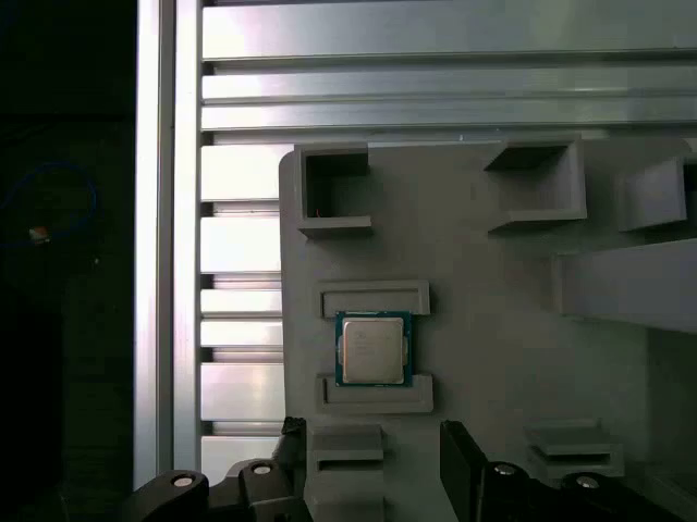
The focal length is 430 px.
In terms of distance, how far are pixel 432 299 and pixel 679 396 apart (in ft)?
0.430

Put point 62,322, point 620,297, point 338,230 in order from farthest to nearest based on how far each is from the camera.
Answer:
point 62,322 > point 338,230 > point 620,297

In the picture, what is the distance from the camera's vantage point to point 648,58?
21.4 cm

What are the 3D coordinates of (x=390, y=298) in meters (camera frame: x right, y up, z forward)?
(0.020, -0.015, 0.203)

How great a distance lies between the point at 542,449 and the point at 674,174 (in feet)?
0.414

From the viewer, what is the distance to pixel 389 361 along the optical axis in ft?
0.684

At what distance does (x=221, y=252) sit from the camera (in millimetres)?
230

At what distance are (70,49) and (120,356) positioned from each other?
776 mm

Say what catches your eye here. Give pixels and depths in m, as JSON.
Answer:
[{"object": "plate", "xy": [490, 327], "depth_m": 0.201}, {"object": "chip", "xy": [373, 348], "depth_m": 0.207}]

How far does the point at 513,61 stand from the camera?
0.217 m

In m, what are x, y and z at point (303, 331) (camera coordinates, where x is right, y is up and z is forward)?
(-0.023, -0.032, 0.213)

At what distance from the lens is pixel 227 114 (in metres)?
0.223

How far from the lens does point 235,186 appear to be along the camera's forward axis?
224mm

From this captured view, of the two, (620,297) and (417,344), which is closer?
(620,297)

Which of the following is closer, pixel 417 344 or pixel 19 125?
pixel 417 344

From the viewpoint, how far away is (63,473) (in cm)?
102.9

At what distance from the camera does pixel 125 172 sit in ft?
3.462

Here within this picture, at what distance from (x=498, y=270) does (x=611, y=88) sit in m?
0.113
